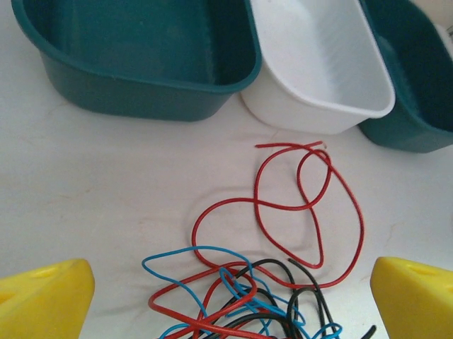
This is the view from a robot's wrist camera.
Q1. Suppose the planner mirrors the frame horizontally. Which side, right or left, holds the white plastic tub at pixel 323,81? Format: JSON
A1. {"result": "left"}

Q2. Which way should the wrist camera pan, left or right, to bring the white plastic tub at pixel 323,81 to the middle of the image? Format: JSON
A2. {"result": "right"}

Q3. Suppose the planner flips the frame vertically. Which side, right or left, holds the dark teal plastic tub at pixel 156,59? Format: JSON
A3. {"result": "left"}

